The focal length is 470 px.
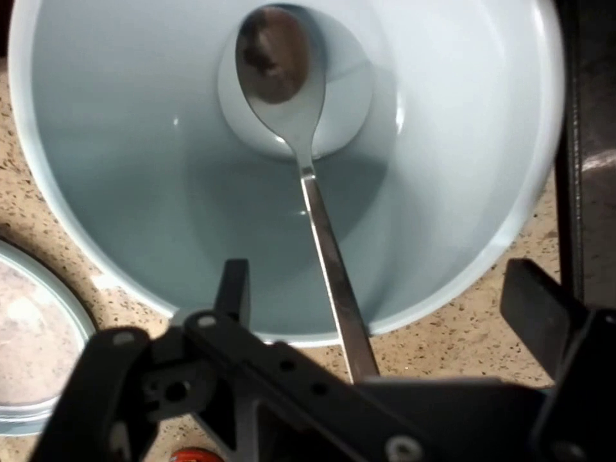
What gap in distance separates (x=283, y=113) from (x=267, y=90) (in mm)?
12

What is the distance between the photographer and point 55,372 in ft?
1.116

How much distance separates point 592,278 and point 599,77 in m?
0.104

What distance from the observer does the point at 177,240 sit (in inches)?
8.46

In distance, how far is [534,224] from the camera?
263mm

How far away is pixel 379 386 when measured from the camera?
0.098m

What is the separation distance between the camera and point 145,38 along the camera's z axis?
18.9 cm

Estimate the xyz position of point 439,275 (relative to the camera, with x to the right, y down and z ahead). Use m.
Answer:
(0.052, 0.018, 0.189)

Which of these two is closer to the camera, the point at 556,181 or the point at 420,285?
the point at 420,285

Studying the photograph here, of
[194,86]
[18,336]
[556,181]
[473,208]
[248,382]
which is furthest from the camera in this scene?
[18,336]

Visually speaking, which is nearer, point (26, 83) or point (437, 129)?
point (26, 83)

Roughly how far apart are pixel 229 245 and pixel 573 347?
0.161 meters

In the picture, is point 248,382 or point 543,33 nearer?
point 248,382

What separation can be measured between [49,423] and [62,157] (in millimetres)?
117

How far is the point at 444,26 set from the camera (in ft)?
0.590

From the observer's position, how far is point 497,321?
0.300 meters

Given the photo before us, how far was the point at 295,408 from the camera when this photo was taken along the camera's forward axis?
8.1cm

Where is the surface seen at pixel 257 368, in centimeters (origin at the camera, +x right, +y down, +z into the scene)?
(-1.0, 2.7, 9.1)

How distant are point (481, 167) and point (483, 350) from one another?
0.174 meters

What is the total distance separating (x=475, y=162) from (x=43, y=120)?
160 mm

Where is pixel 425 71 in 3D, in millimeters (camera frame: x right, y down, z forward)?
(50, -68, 201)

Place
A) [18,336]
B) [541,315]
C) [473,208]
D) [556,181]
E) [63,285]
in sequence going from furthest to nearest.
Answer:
[18,336] > [63,285] > [556,181] > [473,208] > [541,315]

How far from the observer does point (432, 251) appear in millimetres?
198
